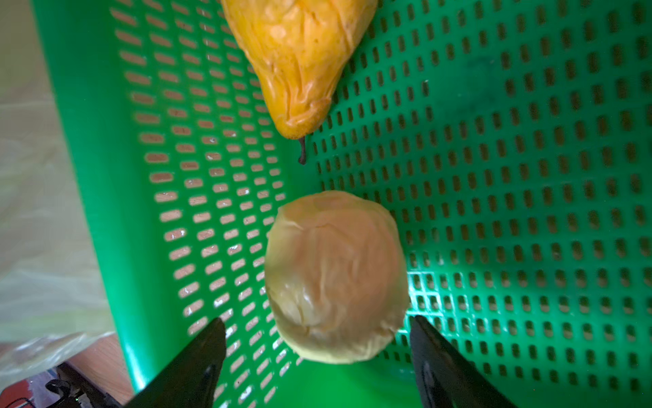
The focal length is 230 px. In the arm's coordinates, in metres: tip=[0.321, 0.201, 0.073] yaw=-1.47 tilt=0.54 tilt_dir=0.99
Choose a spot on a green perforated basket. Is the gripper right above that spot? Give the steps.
Green perforated basket: pixel (487, 126)
Going straight down, the gripper lands at: (321, 328)
Error right in the image: about 0.061 m
Error up in the image: about 0.080 m
Image right, in the arm's axes = (cos(yaw), sin(yaw)) = (cos(-1.47), sin(-1.47)) = (0.101, -0.995)
Image up, in the arm's axes = (-sin(yaw), cos(yaw)) = (0.995, 0.101)
Move = error right * image right + error up * image up = 0.061 * (0.101, -0.995) + 0.080 * (0.995, 0.101) = (0.086, -0.053) m
Target = tip + move = (0.321, 0.201) + (0.086, -0.053) = (0.407, 0.148) m
Length of the move = sqrt(0.086^2 + (-0.053)^2) = 0.101 m
Lined up (within 0.02 m)? 0.101 >= 0.02, so no
